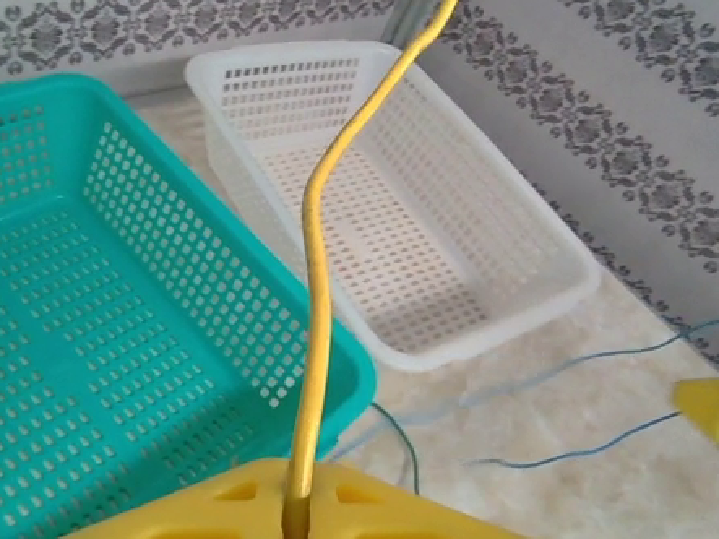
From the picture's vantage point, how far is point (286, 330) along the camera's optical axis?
44.5cm

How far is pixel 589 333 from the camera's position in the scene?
68.5 centimetres

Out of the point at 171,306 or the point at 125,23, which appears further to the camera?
the point at 125,23

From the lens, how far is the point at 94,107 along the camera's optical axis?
487mm

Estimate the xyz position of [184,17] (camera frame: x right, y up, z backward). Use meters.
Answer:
(-0.185, 0.266, -0.652)

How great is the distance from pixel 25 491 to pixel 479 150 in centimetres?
48.8

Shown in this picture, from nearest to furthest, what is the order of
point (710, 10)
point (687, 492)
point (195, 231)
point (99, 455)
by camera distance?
point (99, 455)
point (195, 231)
point (687, 492)
point (710, 10)

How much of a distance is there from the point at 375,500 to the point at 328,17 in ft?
2.69

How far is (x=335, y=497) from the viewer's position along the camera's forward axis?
78 mm

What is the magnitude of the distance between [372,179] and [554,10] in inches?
12.43

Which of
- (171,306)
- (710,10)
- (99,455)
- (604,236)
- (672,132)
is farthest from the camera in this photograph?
(604,236)

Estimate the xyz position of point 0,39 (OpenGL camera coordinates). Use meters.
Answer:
(-0.314, 0.202, -0.525)

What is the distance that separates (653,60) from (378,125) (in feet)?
1.01

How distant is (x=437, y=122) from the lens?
0.67 m

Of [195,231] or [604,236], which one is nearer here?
[195,231]

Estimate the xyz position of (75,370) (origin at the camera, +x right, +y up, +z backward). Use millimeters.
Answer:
(-205, -74, -444)

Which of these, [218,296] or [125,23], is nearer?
[218,296]

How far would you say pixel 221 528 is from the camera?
70 mm

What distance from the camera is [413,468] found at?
508 mm

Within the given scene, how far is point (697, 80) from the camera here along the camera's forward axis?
2.326 ft

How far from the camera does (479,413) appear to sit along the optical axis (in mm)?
567

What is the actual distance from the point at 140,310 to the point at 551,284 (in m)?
0.36

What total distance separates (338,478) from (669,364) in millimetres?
701
